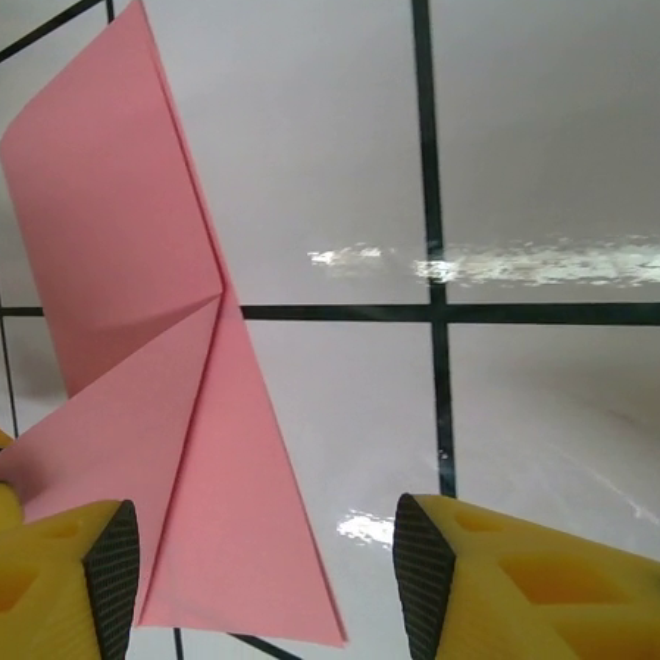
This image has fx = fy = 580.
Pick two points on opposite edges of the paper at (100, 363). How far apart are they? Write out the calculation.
Physical size ≈ 19.5 cm
Edges: (20, 114), (186, 627)
Apparent size = √((186 − 20)² + (627 − 114)²) = 539 px
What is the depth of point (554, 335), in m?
0.108
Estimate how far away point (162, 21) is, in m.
0.164
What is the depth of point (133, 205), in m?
0.183
